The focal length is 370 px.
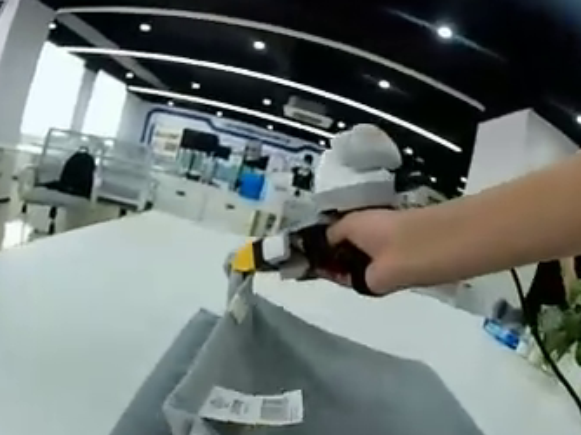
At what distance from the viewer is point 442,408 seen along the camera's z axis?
14.81 inches

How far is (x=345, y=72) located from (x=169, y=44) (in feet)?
8.54

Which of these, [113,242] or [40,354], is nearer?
[40,354]

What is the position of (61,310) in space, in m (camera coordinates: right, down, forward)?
(-0.228, 0.088, 0.309)

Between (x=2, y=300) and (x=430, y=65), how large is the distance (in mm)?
4337

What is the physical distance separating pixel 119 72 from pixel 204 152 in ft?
6.37

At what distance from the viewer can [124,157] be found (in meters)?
2.74

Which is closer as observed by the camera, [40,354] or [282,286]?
[40,354]

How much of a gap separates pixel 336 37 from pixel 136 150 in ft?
8.34

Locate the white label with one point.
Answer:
(249, 406)

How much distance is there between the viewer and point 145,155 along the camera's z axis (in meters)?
2.81

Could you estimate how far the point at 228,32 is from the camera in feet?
14.44

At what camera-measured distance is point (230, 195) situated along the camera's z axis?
3.01 metres

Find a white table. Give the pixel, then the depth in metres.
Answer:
[2, 366], 0.191 metres

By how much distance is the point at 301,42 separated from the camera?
4.28 metres

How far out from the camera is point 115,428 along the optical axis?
185 mm

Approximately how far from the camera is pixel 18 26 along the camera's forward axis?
2.98 m

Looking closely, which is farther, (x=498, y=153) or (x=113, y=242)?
(x=498, y=153)

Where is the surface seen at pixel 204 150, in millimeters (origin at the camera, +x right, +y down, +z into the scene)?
(-1315, -1078, 5650)
